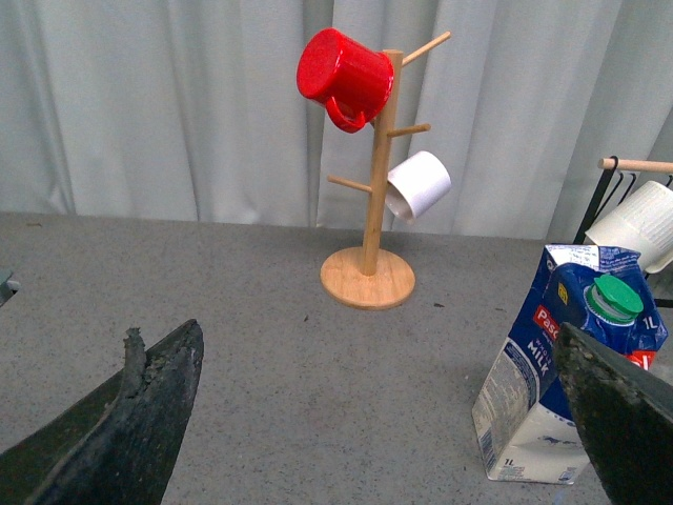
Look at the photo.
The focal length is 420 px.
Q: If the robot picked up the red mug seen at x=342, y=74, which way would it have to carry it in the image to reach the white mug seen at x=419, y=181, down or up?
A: down
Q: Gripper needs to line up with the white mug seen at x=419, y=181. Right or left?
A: right
